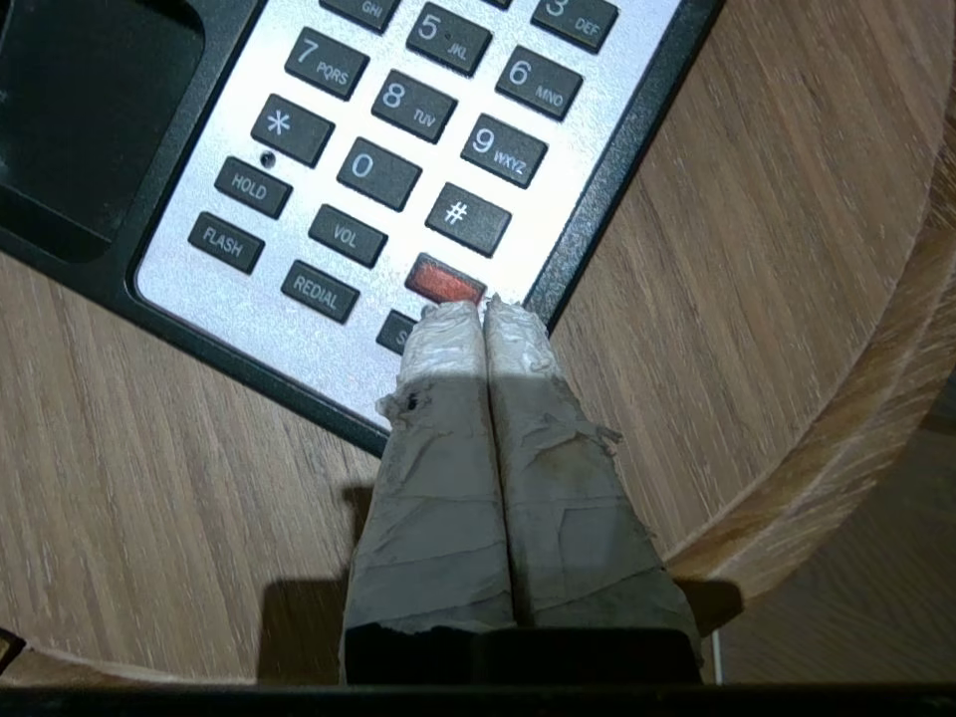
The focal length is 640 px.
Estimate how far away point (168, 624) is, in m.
0.15
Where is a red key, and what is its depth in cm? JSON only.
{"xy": [442, 279], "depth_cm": 13.0}
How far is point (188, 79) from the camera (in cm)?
13.8
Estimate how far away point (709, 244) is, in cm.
16.3
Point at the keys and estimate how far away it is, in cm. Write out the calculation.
Location: (382, 169)
Edges: (347, 158), (410, 191)
Size in the image = √((410 - 347)² + (191 - 158)²) = 71 px
Actual size ≈ 1.5 cm
Depth = focal length × actual size / size in the image = 640 × 1.5 / 71 = 13.5 cm
